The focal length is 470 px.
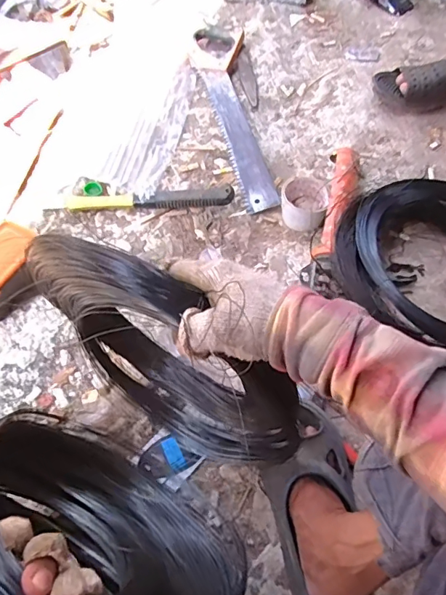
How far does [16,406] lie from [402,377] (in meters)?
0.531

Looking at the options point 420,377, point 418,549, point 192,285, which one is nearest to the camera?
point 420,377

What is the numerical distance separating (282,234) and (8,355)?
45.8 centimetres

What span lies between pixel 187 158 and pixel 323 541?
63.5 centimetres

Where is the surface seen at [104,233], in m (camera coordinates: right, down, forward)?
(-0.195, -0.106, 0.773)

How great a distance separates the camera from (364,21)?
1.023 meters

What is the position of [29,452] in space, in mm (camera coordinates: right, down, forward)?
(-226, 181, 549)

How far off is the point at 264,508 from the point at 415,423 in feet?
1.144

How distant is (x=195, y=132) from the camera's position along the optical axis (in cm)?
86.8

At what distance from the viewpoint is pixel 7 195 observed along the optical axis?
80.1cm

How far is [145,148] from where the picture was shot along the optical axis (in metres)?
0.827

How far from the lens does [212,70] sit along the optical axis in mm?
921

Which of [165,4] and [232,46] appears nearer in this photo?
[232,46]

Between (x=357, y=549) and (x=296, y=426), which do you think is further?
(x=296, y=426)

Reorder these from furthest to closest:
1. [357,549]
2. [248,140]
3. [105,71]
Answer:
[105,71], [248,140], [357,549]

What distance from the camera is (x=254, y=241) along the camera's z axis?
0.780 metres

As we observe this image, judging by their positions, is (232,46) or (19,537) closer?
(19,537)

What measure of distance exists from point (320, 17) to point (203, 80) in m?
0.337

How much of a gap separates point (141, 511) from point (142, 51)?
34.70 inches

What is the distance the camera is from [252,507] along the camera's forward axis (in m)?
0.602

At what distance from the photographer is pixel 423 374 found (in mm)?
310

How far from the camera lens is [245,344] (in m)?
0.353

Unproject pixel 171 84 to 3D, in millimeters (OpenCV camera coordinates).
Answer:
(-98, -409, 902)
